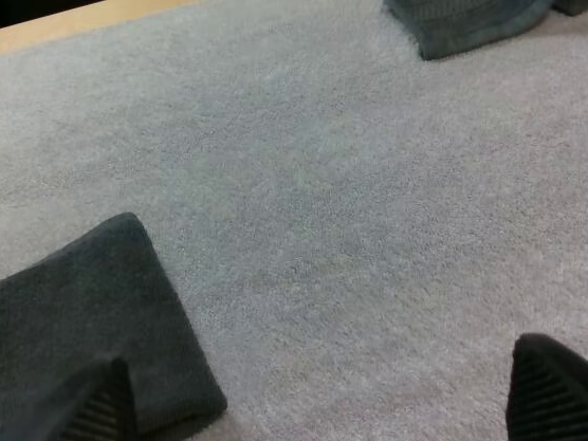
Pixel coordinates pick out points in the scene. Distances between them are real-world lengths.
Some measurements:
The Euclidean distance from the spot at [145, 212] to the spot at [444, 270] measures 21.0 centimeters.
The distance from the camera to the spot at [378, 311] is 37.7 centimeters.
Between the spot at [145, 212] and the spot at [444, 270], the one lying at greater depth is the spot at [145, 212].
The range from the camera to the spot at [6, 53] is 62.5 centimeters.
